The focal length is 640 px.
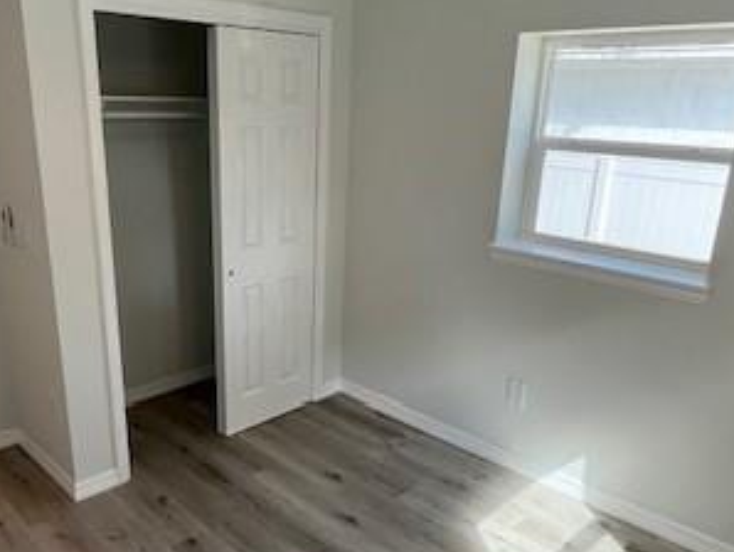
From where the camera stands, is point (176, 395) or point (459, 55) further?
point (176, 395)

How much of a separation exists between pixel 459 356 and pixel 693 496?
44.4 inches

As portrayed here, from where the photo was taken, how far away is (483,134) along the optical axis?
291 cm

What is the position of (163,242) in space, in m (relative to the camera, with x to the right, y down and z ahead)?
(-1.14, -0.18, 3.53)

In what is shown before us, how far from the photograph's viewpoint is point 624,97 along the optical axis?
2.67 metres

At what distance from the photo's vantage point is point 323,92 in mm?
3228

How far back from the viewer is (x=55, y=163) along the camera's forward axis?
2.33 metres

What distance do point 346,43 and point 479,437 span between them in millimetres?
2073

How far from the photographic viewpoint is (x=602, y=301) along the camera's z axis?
2664 mm

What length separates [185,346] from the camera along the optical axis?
148 inches

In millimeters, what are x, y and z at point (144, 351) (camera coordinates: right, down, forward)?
(-1274, 431, 3557)

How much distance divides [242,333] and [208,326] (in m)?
0.73

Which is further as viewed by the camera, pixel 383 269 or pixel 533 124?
pixel 383 269

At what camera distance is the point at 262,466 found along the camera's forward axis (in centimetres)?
299

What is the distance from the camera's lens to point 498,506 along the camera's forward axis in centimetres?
280

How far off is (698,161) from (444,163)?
104 centimetres

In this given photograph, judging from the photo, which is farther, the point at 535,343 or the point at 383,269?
the point at 383,269

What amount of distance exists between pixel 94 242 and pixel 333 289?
1455 mm

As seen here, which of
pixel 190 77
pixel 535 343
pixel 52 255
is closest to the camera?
pixel 52 255

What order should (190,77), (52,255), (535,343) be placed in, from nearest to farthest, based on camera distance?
(52,255) < (535,343) < (190,77)

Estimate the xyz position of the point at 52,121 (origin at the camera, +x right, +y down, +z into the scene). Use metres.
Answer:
(-1.15, -0.55, 2.29)

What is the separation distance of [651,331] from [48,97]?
2401 mm

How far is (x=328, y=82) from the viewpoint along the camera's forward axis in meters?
3.24
